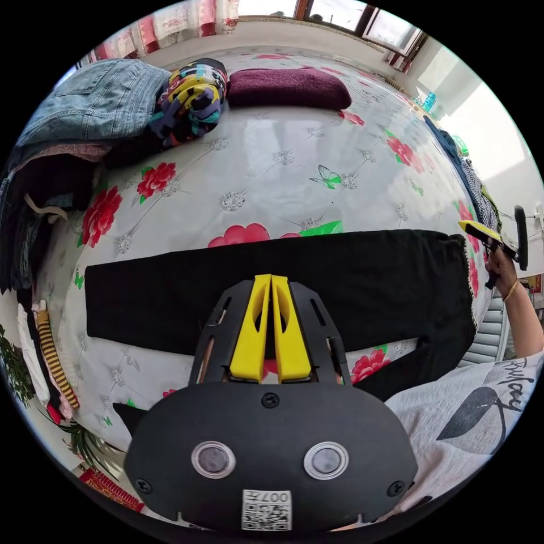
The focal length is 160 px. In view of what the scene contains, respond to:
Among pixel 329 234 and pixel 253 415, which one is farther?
pixel 329 234

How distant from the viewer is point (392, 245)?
0.740 ft

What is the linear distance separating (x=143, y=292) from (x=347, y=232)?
31.8cm

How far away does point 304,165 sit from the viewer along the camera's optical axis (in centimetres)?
23.8

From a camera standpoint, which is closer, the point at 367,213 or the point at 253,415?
the point at 253,415

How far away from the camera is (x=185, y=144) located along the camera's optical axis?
232mm

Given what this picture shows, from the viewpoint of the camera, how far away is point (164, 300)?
19.1 cm

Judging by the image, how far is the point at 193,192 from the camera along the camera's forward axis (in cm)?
21.9

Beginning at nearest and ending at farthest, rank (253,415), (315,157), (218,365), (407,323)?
1. (253,415)
2. (218,365)
3. (407,323)
4. (315,157)

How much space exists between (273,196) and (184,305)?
0.659 feet

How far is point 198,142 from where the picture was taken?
23.4cm

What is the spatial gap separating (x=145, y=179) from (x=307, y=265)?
1.132ft

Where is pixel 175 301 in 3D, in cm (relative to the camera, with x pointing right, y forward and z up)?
(-13.4, 19.2, -3.5)

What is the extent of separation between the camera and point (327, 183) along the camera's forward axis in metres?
0.236

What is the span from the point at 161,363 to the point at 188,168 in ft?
1.078

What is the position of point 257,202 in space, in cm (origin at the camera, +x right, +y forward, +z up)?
(-2.4, 22.2, 11.0)

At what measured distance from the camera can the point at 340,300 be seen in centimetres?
20.6

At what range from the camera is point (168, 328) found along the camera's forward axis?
186mm

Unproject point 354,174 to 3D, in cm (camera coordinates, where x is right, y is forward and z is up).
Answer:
(15.4, 24.5, 19.2)

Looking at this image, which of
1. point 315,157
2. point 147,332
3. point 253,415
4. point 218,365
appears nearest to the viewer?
point 253,415

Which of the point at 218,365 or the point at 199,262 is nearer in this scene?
the point at 218,365

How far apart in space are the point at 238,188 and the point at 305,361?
245 millimetres

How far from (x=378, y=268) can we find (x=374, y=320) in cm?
8.0
